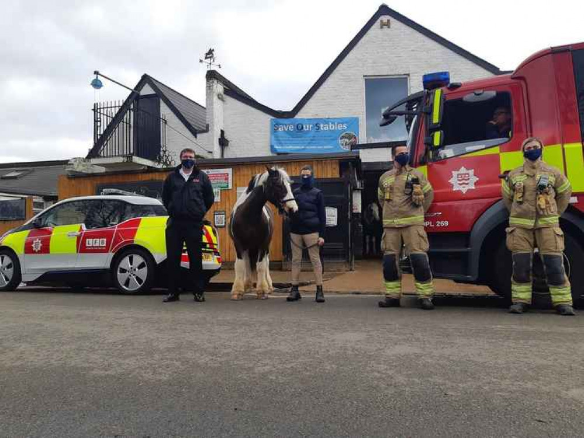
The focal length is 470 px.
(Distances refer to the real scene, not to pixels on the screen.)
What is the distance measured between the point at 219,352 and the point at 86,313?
2575 millimetres

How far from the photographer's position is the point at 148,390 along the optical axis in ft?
9.12

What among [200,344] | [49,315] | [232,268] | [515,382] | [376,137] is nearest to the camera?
[515,382]

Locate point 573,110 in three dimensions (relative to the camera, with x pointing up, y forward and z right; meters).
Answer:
(1.21, 5.23, 3.13)

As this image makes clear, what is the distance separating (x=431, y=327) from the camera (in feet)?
14.2

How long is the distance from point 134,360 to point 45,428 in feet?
3.47

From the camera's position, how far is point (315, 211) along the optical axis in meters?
6.68

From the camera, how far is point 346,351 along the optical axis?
11.5 feet

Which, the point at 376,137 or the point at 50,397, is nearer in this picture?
the point at 50,397

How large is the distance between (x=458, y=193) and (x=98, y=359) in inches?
168

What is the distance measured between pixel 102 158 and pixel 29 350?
39.1ft

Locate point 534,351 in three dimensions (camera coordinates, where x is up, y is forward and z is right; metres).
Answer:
(-0.97, 3.47, 1.78)

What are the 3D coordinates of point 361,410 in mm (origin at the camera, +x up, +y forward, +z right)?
(-995, 2441, 360)

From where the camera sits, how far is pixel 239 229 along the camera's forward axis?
7.01 meters

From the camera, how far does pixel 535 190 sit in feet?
16.6

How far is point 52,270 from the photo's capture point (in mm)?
7992

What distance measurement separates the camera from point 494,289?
5.79m

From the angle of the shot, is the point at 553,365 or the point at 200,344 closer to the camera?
the point at 553,365

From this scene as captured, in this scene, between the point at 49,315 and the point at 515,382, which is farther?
the point at 49,315

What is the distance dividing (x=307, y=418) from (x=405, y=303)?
4060mm

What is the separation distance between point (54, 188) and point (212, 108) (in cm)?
1255

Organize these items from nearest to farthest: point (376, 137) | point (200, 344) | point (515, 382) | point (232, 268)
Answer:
point (515, 382)
point (200, 344)
point (232, 268)
point (376, 137)

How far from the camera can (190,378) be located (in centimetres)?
297
